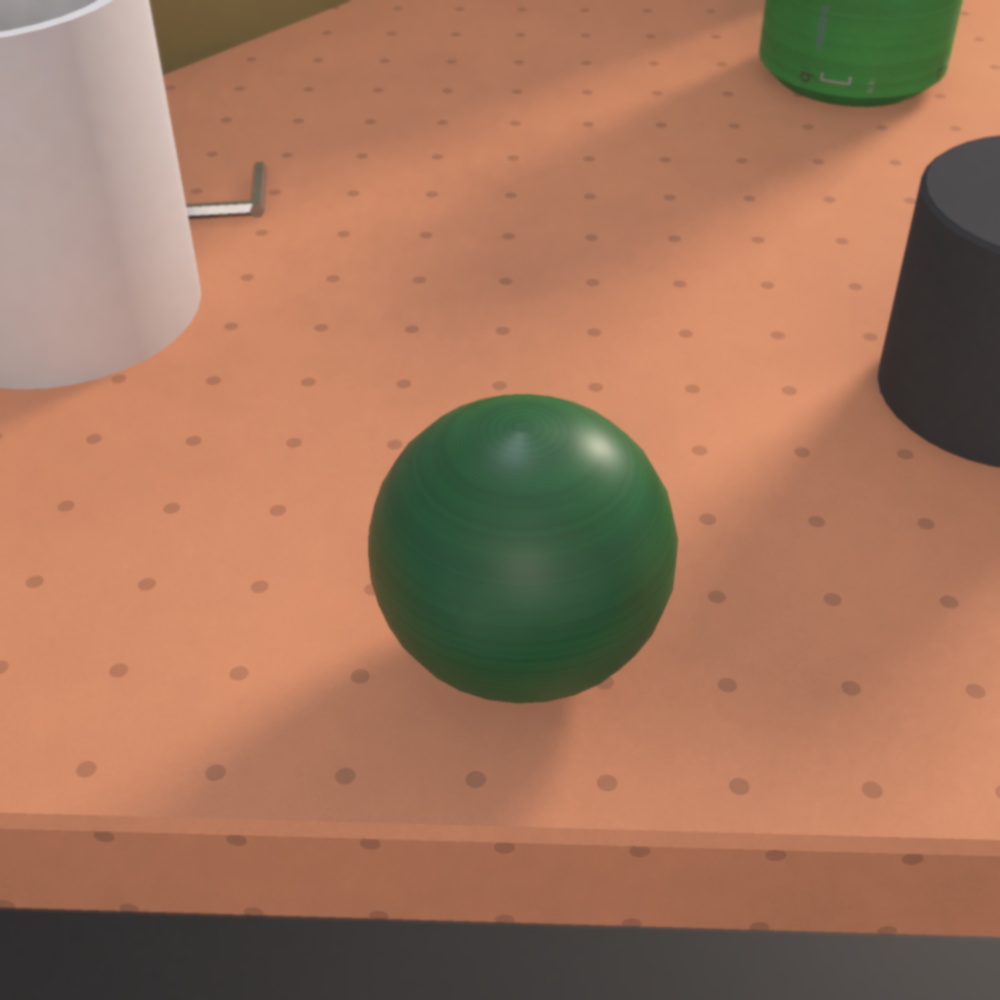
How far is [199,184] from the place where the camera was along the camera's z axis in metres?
0.408

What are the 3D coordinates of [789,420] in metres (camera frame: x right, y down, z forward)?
(0.069, -0.019, 0.320)

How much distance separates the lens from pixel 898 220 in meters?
0.390

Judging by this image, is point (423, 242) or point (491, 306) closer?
point (491, 306)

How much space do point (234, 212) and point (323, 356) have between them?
0.077 m

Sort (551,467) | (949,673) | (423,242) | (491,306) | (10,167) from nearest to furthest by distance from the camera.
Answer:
(551,467) → (949,673) → (10,167) → (491,306) → (423,242)

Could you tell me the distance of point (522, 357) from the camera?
34.0 centimetres

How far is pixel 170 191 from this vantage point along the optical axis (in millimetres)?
330

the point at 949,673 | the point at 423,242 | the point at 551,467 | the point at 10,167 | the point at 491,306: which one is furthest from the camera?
the point at 423,242

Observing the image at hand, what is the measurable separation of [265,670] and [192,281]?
13.2 centimetres

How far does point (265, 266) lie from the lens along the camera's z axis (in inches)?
14.69

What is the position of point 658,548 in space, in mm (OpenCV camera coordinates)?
(27, 8, 230)

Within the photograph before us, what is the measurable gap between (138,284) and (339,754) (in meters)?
0.141

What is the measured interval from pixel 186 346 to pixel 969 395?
0.628 ft

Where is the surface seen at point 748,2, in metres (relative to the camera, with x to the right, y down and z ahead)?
(0.095, -0.190, 0.513)

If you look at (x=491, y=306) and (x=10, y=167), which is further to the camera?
(x=491, y=306)

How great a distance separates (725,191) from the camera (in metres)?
0.403

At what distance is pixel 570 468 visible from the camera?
0.223 metres

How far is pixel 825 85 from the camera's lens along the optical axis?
1.436 ft

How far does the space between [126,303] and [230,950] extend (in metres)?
0.879

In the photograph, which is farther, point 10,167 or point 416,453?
point 10,167

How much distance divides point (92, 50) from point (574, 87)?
8.17 inches

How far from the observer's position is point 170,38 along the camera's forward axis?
46.2 centimetres
